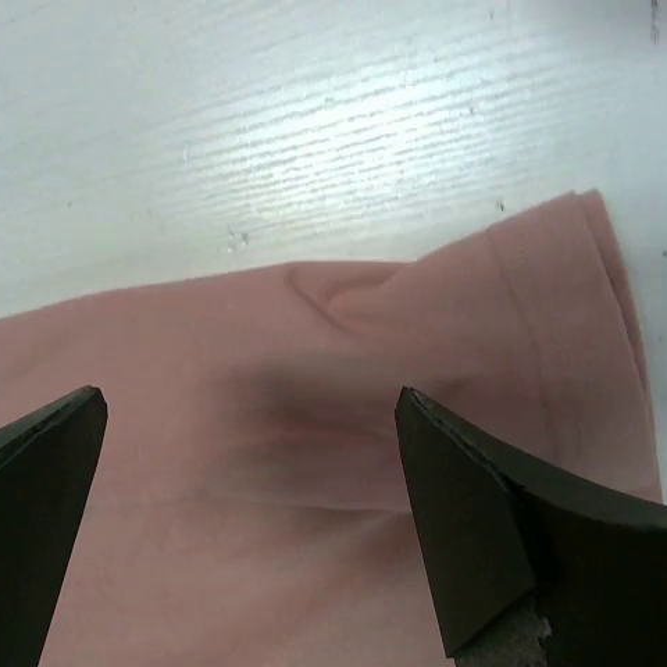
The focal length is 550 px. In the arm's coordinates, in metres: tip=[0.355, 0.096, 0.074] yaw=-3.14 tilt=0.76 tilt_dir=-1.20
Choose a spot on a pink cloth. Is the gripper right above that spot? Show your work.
Pink cloth: pixel (249, 541)
Spot straight below the gripper: (308, 357)
Error right in the image ≈ -0.025 m
Error up in the image ≈ -0.083 m
Image right, in the arm's axes = (cos(yaw), sin(yaw)) = (cos(-3.14), sin(-3.14)) = (-1.000, -0.002)
Image up, in the arm's axes = (-sin(yaw), cos(yaw)) = (0.002, -1.000)
Move = error right × image right + error up × image up = -0.025 × (-1.000, -0.002) + (-0.083) × (0.002, -1.000) = (0.025, 0.083) m
New position = tip + move = (0.355, 0.096) + (0.025, 0.083) = (0.380, 0.179) m
Length of the move = √(0.025² + 0.083²) = 0.087 m
Lined up (within 0.02 m)? 0.087 ≥ 0.02, so no
